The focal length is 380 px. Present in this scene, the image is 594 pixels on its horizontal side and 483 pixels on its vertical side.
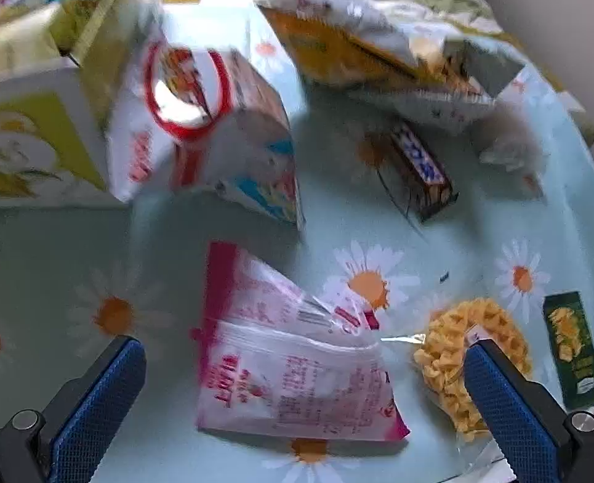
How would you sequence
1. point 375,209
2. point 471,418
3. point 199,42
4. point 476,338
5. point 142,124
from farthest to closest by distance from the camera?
1. point 199,42
2. point 375,209
3. point 476,338
4. point 471,418
5. point 142,124

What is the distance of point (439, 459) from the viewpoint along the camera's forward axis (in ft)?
0.624

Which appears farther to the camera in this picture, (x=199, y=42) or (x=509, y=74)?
(x=199, y=42)

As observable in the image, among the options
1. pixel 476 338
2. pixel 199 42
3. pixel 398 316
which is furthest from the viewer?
pixel 199 42

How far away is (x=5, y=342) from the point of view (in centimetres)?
17.3

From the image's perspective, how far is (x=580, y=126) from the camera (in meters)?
0.529

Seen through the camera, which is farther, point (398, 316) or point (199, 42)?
point (199, 42)

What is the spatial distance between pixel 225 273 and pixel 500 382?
0.152 meters

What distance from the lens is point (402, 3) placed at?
67.9cm

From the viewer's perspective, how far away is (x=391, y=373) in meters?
0.212

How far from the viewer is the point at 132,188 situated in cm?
14.7

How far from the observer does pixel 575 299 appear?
257 mm

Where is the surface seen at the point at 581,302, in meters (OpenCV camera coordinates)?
(0.244, 0.054, 0.256)

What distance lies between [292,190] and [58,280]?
15.2 cm

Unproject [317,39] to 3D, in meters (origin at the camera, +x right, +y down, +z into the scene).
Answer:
(0.013, -0.134, 0.227)

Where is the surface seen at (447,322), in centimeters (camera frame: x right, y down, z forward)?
(9.0, 4.9, 21.3)

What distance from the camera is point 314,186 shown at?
251 mm

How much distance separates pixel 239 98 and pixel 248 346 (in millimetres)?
120

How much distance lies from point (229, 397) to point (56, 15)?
0.840ft

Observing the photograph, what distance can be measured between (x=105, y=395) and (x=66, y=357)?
132 millimetres

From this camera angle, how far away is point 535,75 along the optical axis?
0.356m

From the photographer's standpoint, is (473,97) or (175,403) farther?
(473,97)

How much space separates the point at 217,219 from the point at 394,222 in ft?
0.386
